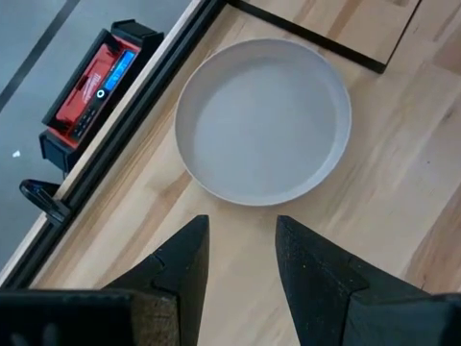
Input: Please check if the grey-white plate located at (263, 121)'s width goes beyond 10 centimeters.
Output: yes
